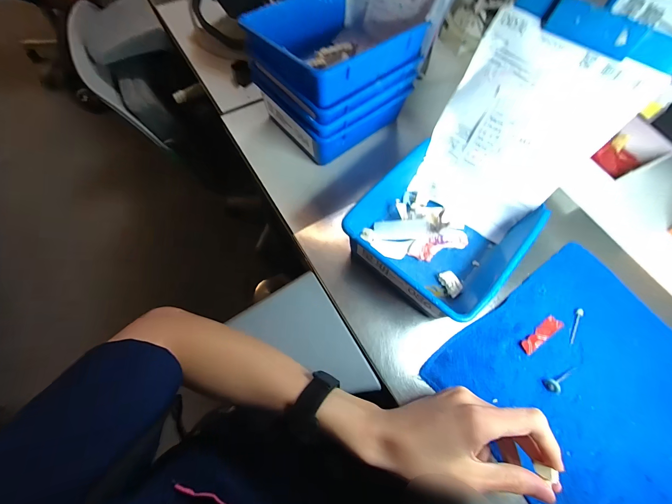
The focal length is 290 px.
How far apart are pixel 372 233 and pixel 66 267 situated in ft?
4.05

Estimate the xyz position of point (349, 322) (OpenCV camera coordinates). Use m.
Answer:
(0.015, 0.081, 0.334)

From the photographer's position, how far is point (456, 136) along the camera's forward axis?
34.9 centimetres

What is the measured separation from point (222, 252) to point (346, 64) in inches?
47.45

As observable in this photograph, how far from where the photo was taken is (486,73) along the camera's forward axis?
11.73 inches

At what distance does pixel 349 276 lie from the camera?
1.152ft

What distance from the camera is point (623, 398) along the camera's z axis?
31.6cm

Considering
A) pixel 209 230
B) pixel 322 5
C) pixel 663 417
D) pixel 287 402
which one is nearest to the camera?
pixel 287 402

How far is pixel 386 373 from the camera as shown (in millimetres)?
314

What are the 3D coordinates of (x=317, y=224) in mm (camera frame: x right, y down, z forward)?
(-25, -36, 379)

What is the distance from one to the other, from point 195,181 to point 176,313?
1.12m

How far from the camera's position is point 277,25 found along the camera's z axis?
355mm

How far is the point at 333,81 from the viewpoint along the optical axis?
30.2 cm

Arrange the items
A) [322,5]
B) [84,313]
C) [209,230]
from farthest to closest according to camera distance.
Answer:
[209,230] → [84,313] → [322,5]

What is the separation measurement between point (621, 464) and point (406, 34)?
0.50 m

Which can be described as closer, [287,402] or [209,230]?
[287,402]

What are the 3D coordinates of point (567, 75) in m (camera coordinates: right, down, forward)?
(0.209, -0.159, 0.262)

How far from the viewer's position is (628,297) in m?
0.34

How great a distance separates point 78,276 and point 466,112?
4.426 feet

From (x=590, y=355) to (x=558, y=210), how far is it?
23.3cm

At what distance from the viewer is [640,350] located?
0.32 meters

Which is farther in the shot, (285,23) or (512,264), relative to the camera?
(285,23)

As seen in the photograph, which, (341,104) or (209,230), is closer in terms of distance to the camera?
(341,104)
